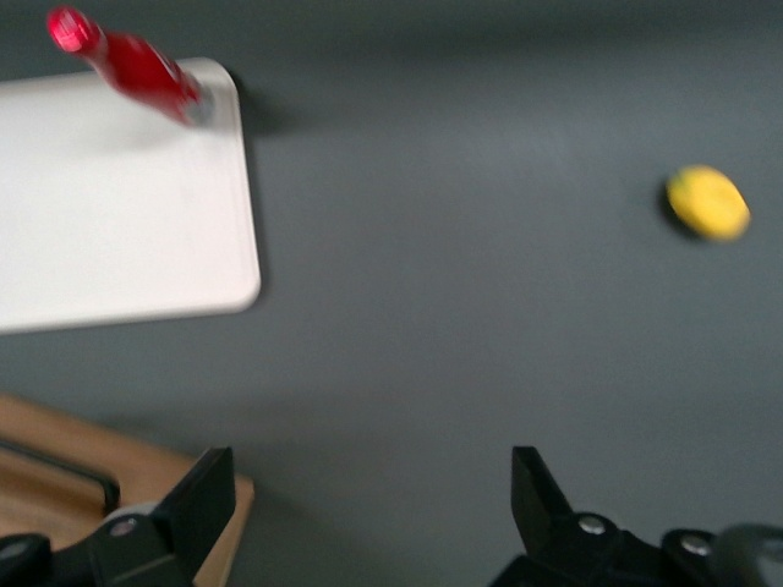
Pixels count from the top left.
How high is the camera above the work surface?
535 mm.
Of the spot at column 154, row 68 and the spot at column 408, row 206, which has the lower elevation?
The spot at column 408, row 206.
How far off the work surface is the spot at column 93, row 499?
134 mm.
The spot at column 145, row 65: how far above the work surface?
131 mm.
